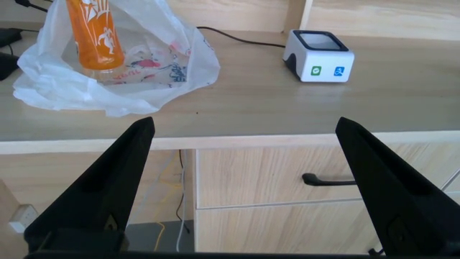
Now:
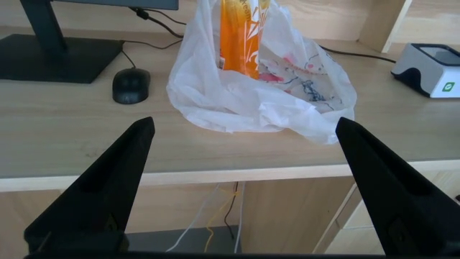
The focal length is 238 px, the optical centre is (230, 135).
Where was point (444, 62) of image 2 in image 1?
[311, 47]
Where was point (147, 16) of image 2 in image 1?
[29, 4]
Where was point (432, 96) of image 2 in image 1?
[302, 79]
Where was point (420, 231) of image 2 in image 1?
on the gripper
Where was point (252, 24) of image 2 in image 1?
[86, 6]
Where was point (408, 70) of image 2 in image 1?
[290, 56]
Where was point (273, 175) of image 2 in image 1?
[71, 147]
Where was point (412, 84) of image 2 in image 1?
[293, 69]
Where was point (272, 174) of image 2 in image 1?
[69, 146]
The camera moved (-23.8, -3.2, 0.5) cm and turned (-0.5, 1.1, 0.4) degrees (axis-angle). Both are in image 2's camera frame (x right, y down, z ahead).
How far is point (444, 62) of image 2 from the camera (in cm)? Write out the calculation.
Same point in image 1: (311, 47)
Lens distortion: small
With the camera's turn undone = (311, 47) rotated by (0.5, -1.1, -0.4) degrees = (306, 45)
Disparity in x = 306 - 444 = -138 px
Pixels from centre = 306 - 230 = 76 px
Depth = (focal length · move right - pixels from centre · move ahead) / disparity = (238 · (-23.8) - 76 · 0.5) / (-138) = (-5664.4 - 38) / (-138) = -5702.4 / (-138) = 41.3 cm
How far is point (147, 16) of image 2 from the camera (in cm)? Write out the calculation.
Same point in image 1: (29, 4)
Lens distortion: small
With the camera's turn undone = (29, 4) rotated by (0.5, -1.1, -0.4) degrees = (19, 1)
Disparity in x = 19 - 147 = -128 px
Pixels from centre = 19 - 230 = -211 px
Depth = (focal length · move right - pixels from centre · move ahead) / disparity = (238 · (-23.8) - (-211) · 0.5) / (-128) = (-5664.4 - (-105.5)) / (-128) = -5558.9 / (-128) = 43.4 cm
